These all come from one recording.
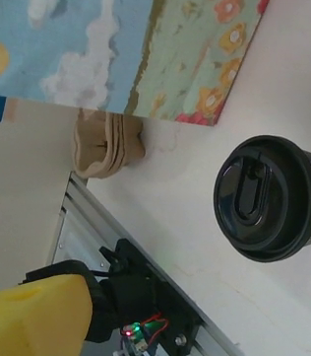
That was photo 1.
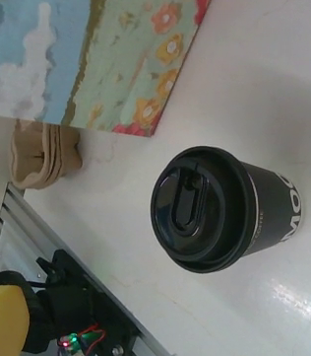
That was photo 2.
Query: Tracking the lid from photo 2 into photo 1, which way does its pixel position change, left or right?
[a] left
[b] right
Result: b
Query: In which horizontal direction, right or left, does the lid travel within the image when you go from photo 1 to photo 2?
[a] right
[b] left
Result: b
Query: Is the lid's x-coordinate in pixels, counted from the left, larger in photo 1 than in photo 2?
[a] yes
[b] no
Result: a
